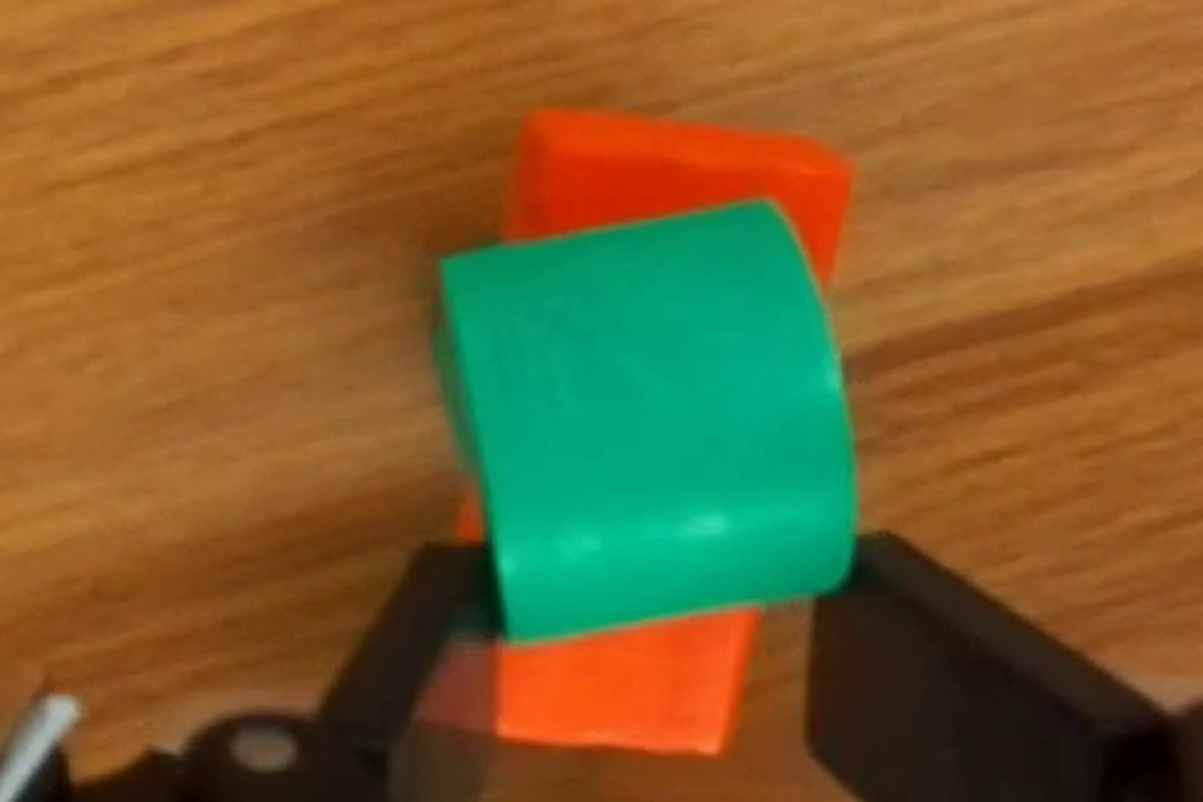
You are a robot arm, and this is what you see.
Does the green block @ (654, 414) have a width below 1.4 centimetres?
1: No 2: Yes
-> 1
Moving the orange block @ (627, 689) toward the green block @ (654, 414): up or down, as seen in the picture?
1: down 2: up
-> 2
